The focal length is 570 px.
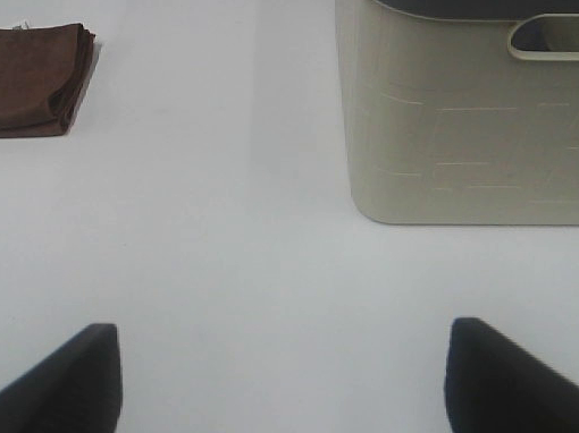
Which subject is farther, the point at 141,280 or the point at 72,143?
the point at 72,143

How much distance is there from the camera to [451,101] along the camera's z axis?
0.362 metres

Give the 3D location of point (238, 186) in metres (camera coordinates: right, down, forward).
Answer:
(-0.044, -0.026, 0.487)

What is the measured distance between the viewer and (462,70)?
1.127ft

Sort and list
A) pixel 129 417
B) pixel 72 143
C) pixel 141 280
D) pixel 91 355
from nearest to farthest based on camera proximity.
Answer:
1. pixel 91 355
2. pixel 129 417
3. pixel 141 280
4. pixel 72 143

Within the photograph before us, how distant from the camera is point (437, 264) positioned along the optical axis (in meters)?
0.439

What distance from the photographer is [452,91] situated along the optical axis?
356mm

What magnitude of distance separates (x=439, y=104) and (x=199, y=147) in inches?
9.23

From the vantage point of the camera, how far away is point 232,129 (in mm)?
532

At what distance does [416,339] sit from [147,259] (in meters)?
0.209

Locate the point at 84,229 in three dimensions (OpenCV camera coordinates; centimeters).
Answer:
(-16.4, 1.0, 45.4)

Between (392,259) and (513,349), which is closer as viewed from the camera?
(513,349)

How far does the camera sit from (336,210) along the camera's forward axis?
0.472 metres

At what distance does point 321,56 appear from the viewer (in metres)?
0.607

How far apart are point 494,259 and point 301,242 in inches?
5.89

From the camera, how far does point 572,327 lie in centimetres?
40.8

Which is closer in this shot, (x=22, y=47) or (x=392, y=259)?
(x=392, y=259)

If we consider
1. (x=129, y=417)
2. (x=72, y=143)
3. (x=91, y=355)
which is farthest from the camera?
(x=72, y=143)

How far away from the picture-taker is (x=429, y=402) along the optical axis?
1.218 feet

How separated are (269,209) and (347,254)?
77mm

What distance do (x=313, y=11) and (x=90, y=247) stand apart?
386mm

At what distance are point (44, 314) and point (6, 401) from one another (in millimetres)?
350

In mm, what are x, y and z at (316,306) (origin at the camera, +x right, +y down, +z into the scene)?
(19, 66, 414)
